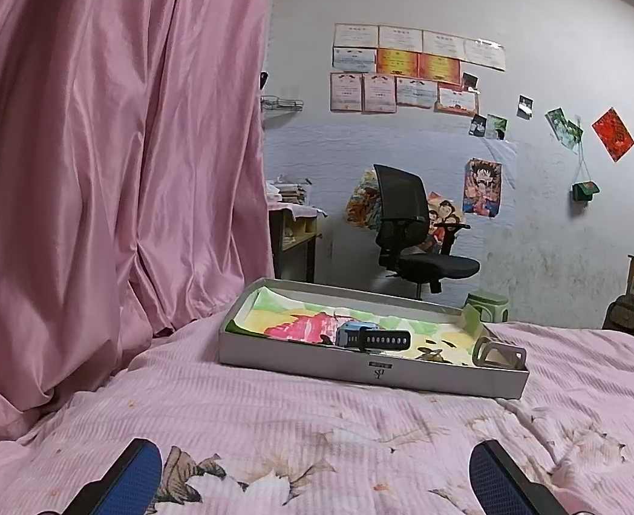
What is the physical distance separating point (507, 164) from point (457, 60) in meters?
0.78

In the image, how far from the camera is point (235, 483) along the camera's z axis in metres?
0.17

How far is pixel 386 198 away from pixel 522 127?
118.0 centimetres

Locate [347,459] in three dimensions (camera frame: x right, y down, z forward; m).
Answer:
(0.019, 0.119, 0.198)

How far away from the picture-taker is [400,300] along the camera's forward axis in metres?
0.61

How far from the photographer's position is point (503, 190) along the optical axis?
2203 mm

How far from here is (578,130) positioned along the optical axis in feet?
6.80

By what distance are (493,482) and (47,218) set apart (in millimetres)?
522

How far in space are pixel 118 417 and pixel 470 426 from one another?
297mm

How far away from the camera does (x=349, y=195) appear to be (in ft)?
7.66

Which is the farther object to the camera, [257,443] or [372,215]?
[372,215]

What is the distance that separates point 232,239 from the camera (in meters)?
1.17

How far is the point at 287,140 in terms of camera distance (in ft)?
7.69

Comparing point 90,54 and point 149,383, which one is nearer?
point 149,383

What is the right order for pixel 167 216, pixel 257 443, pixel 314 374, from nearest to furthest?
1. pixel 257 443
2. pixel 314 374
3. pixel 167 216

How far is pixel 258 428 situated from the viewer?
0.22m

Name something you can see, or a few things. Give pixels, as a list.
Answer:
- pink bedspread (322,412)

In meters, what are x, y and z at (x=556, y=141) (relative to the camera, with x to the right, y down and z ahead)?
(1.620, -0.896, 2.108)
